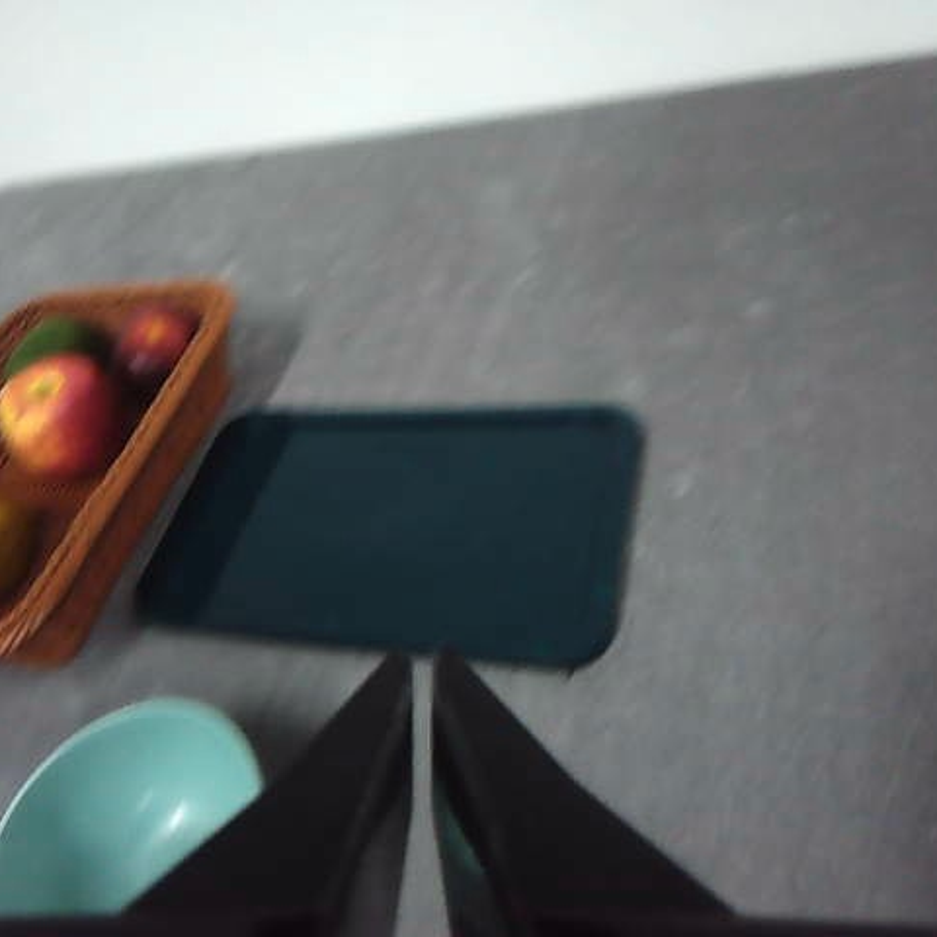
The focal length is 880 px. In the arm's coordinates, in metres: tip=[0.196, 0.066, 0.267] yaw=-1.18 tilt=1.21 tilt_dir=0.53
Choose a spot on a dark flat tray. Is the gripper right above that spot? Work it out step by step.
Dark flat tray: pixel (405, 531)
Spot straight below the gripper: below the picture
Offset right in the picture ≈ -0.087 m
Offset up in the picture ≈ 0.250 m
Picture right, in the arm's axes = (cos(yaw), sin(yaw)) = (cos(-1.18), sin(-1.18)) = (0.381, -0.925)
Picture up, in the arm's axes = (-sin(yaw), cos(yaw)) = (0.925, 0.381)
Move = offset right · picture right + offset up · picture up = -0.087 · (0.381, -0.925) + 0.250 · (0.925, 0.381) = (0.198, 0.176) m
Goal = tip + move = (0.196, 0.066) + (0.198, 0.176) = (0.394, 0.242) m
Distance to move = √(0.198² + 0.176²) = 0.265 m
Lined up (within 0.02 m)? 0.265 ≥ 0.02, so no
